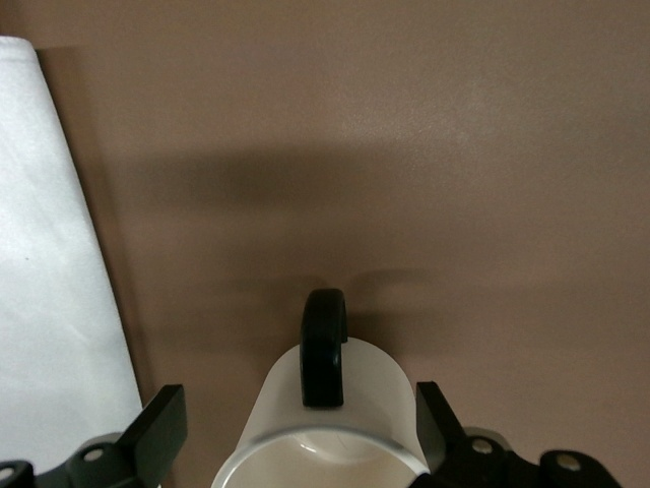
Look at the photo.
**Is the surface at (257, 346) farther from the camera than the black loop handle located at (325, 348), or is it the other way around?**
The surface at (257, 346)

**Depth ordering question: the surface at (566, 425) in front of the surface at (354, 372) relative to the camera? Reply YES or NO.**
NO

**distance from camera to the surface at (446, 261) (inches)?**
8.2 inches

